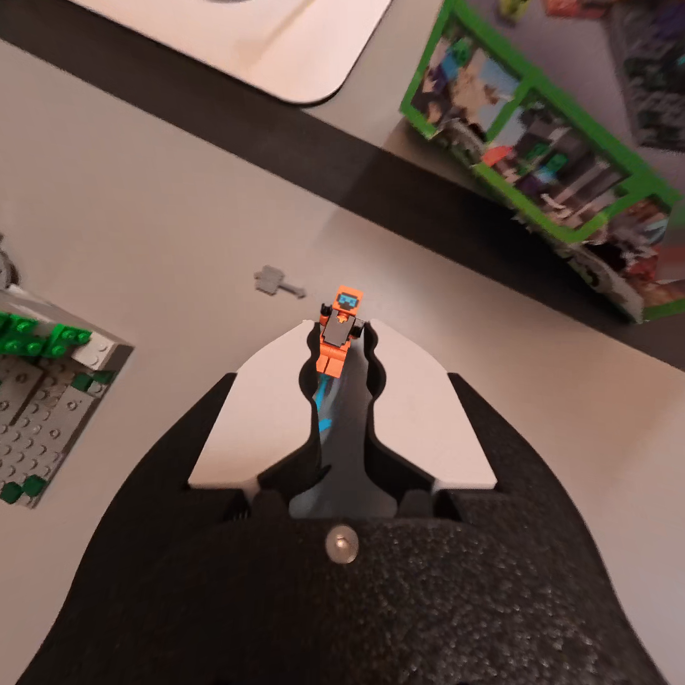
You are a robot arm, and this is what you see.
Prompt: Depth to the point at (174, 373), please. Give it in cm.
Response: It's roughly 16.4 centimetres from the lens.

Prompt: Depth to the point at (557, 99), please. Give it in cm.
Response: It's roughly 12.4 centimetres from the lens.

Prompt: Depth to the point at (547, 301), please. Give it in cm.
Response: It's roughly 17.3 centimetres from the lens.

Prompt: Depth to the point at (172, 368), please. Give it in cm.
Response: It's roughly 16.5 centimetres from the lens.

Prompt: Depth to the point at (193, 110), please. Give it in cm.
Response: It's roughly 18.5 centimetres from the lens.

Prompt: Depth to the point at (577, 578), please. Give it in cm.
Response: It's roughly 4.9 centimetres from the lens.

